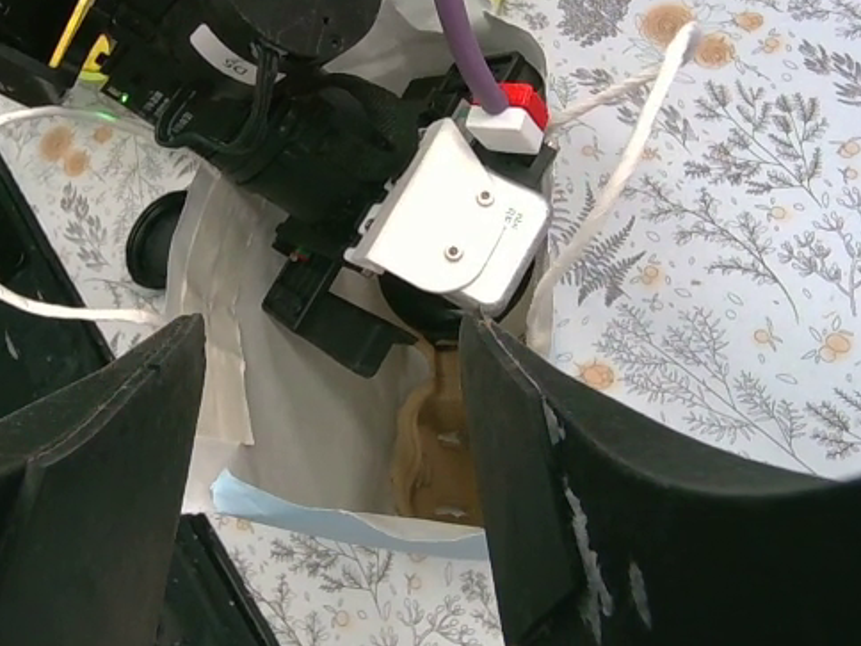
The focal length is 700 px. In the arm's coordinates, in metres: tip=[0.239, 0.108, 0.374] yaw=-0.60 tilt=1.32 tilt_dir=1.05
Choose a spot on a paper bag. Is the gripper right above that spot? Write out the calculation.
Paper bag: pixel (257, 454)
Spot straight below the gripper: (491, 489)
Offset right in the picture ≈ -0.077 m
Offset up in the picture ≈ -0.004 m
Picture right, in the arm's axes = (cos(yaw), sin(yaw)) = (cos(-0.60), sin(-0.60)) = (0.825, -0.565)
Picture up, in the arm's axes = (-sin(yaw), cos(yaw)) = (0.565, 0.825)
Move = offset right * picture right + offset up * picture up = -0.077 * (0.825, -0.565) + (-0.004) * (0.565, 0.825) = (-0.066, 0.040) m
New position = tip + move = (0.239, 0.108) + (-0.066, 0.040) = (0.173, 0.148) m
Length of the move = sqrt((-0.066)^2 + 0.040^2) = 0.077 m
Lined up (within 0.02 m)? 0.077 >= 0.02, so no
